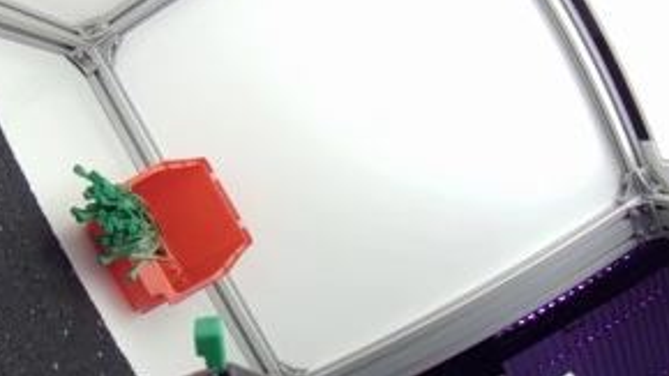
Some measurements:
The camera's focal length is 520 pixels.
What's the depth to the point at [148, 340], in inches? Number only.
22.3
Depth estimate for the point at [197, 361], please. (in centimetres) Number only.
66.4
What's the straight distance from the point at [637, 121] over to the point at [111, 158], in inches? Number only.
35.7
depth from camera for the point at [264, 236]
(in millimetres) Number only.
868
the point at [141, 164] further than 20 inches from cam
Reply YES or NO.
YES
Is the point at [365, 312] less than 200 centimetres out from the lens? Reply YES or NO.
YES
